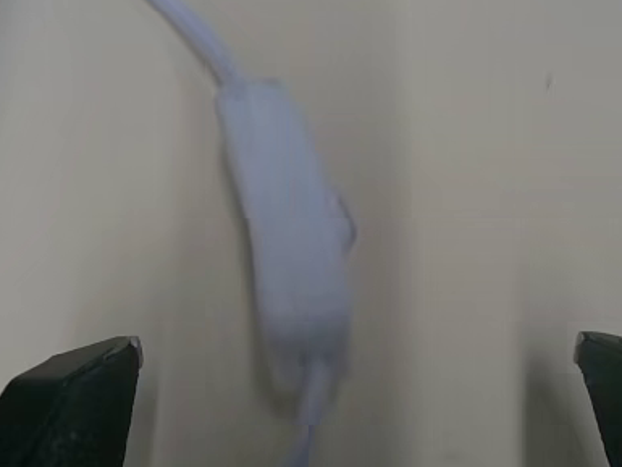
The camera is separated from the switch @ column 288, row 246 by 11 centimetres.
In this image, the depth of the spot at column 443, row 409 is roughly 11 centimetres.
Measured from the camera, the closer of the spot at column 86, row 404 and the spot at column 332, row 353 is the spot at column 86, row 404.
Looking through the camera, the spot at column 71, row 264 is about 13 centimetres away.
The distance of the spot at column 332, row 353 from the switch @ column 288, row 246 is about 2 centimetres.
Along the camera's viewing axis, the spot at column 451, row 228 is 13 centimetres out.
